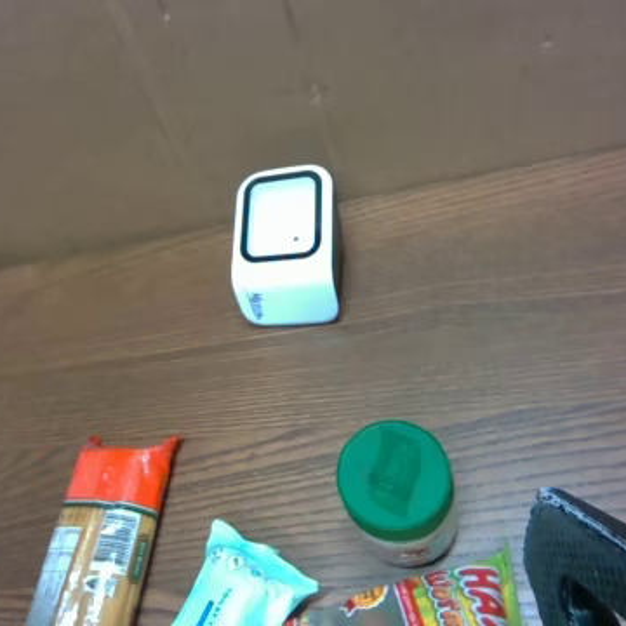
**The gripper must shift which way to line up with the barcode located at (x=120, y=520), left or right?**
left

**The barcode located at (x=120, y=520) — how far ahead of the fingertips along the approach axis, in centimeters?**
24

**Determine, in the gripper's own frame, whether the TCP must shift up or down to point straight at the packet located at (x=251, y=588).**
down

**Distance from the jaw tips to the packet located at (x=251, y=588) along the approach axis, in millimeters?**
175

